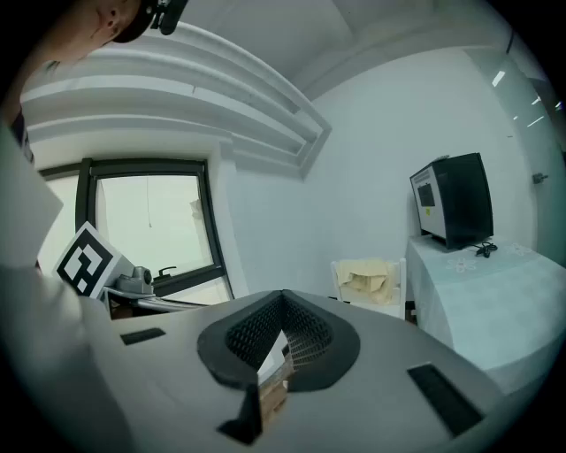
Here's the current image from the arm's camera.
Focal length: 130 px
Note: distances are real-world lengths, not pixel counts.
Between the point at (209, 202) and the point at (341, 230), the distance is 129 centimetres.
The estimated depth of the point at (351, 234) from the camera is 128 centimetres.
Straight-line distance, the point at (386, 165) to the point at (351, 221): 63 centimetres.
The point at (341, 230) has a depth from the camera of 135 centimetres.
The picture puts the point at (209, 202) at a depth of 96 centimetres.
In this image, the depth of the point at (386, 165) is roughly 96 centimetres.
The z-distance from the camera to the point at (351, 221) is 127 centimetres.
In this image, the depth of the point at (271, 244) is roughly 106 centimetres.
